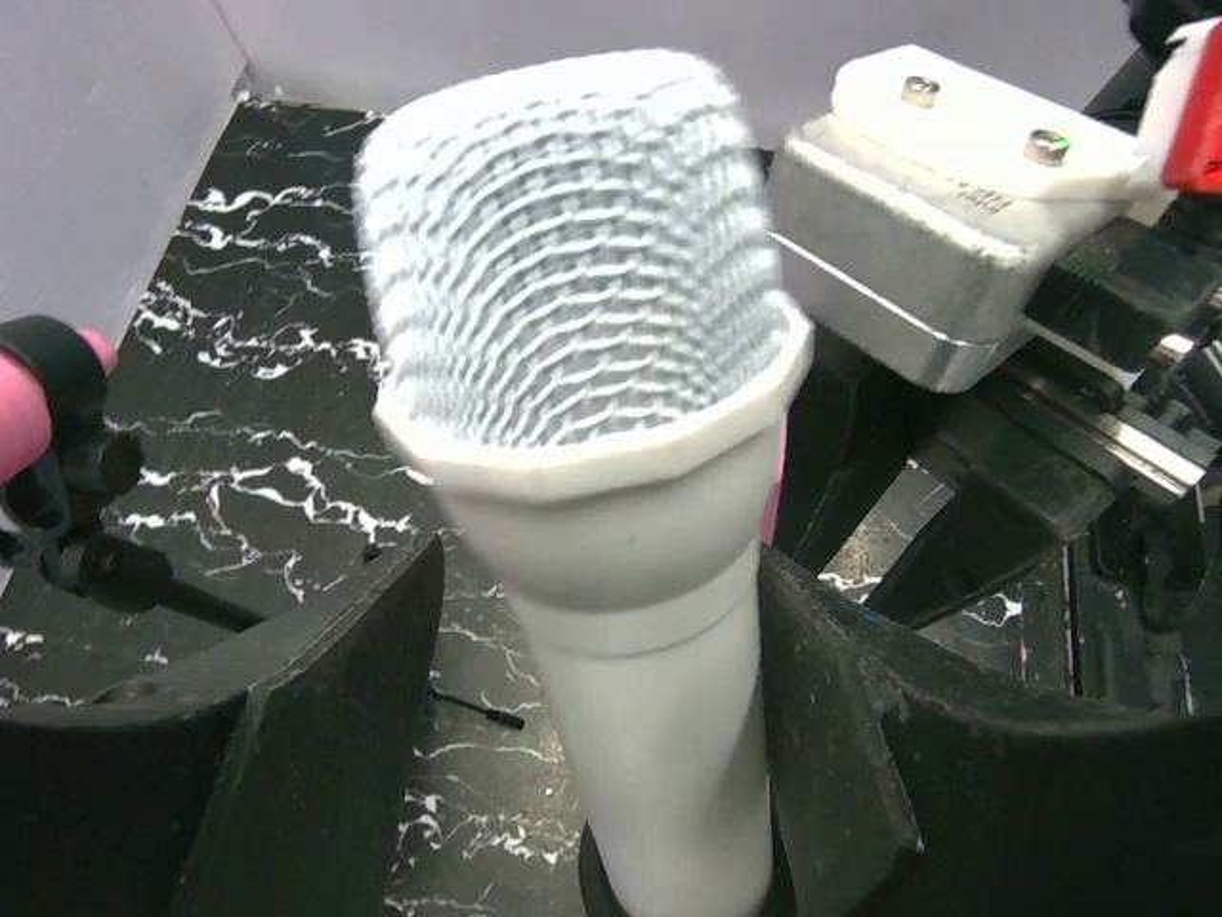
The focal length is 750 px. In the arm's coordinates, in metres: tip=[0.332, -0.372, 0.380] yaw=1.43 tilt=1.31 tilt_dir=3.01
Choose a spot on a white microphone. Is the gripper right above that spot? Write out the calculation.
White microphone: pixel (592, 333)
Going straight down, the gripper lands at: (587, 555)
Gap right in the image ≈ 0.005 m
Gap up in the image ≈ 0.004 m
Image right, in the arm's axes = (cos(yaw), sin(yaw)) = (cos(1.43), sin(1.43)) = (0.140, 0.990)
Image up, in the arm's axes = (-sin(yaw), cos(yaw)) = (-0.990, 0.140)
Move = gap right × image right + gap up × image up = 0.005 × (0.140, 0.990) + 0.004 × (-0.990, 0.140) = (-0.003, 0.006) m
Target = tip + move = (0.332, -0.372) + (-0.003, 0.006) = (0.329, -0.366) m
Distance to move = √((-0.003)² + 0.006²) = 0.007 m
Lined up (within 0.02 m)? 0.007 < 0.02, so yes
